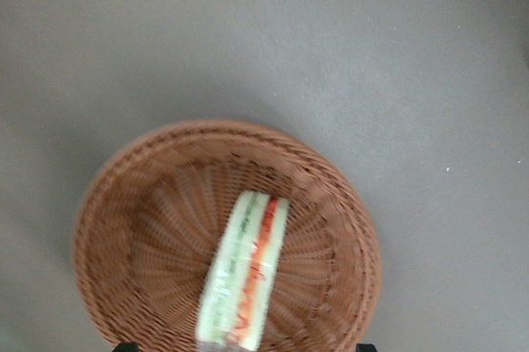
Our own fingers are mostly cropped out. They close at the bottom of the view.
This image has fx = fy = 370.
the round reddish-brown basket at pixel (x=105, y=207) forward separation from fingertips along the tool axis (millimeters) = 188
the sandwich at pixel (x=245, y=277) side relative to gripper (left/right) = left
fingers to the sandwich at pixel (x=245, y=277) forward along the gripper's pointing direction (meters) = 0.142
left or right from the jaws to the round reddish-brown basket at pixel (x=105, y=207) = left
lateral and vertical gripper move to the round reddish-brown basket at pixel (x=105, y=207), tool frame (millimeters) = left by 148, up by 45
